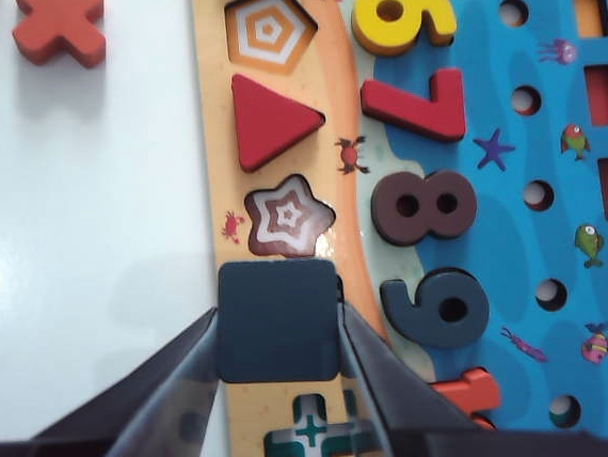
How far apart, point to point, are the flat dark navy cube near (277, 320) and the spot at (457, 15)? (Use "skip" if it's out of view.)
Answer: Close to 0.129 meters.
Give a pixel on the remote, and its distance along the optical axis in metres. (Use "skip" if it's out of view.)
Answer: skip
